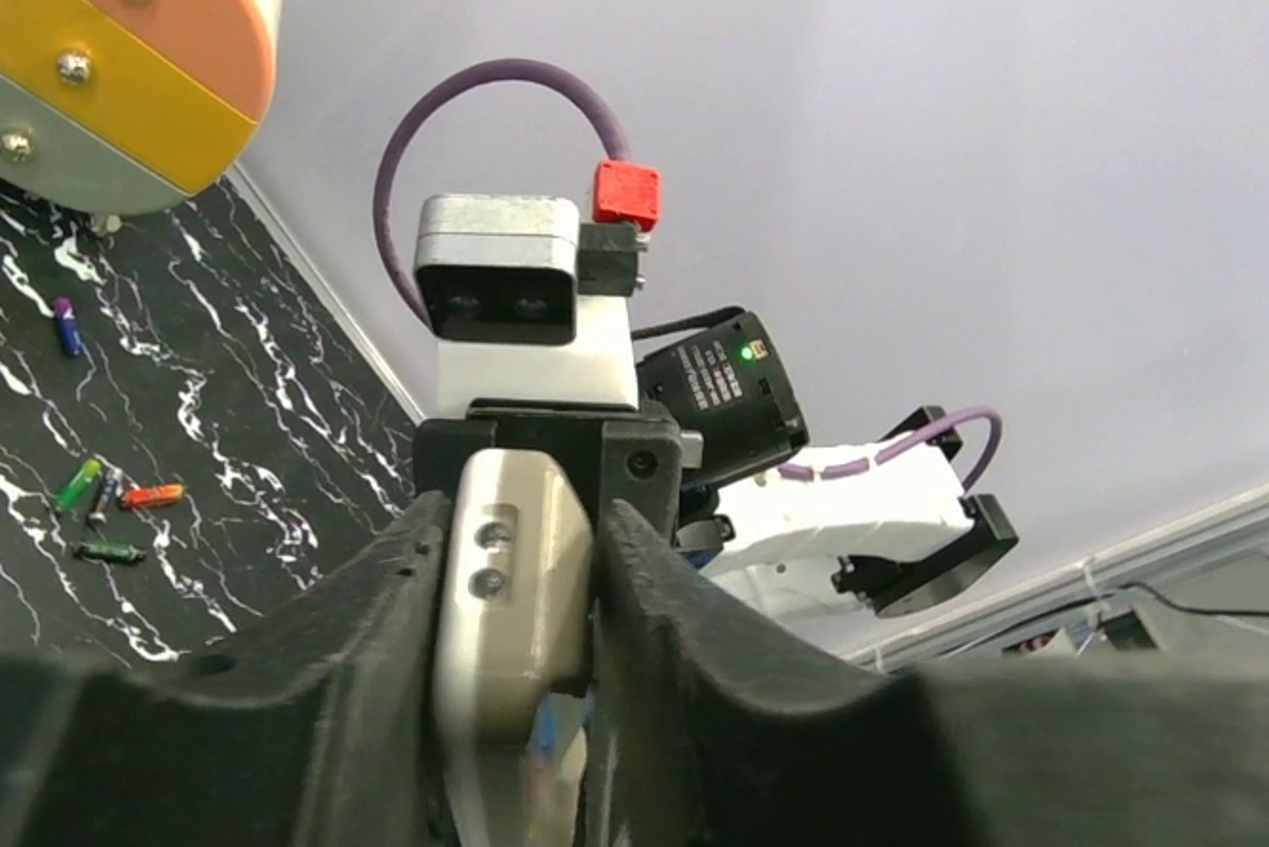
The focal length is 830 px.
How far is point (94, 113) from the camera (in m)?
0.557
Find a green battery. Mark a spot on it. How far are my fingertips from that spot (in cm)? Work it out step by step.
Where the fingertips would meet: at (521, 507), depth ≈ 14.9 cm
Green battery: at (71, 495), depth ≈ 51.4 cm
Ahead = object depth − fingertip depth = 51.4 − 14.9 = 36.5 cm
Right of the fingertips ≈ -28.9 cm
Down from the fingertips ≈ 3.7 cm
Straight-line distance = √(ahead² + right² + down²) = √(36.5² + (-28.9)² + 3.7²) = 46.7 cm
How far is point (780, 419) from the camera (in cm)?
29.8
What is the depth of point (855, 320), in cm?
74.9
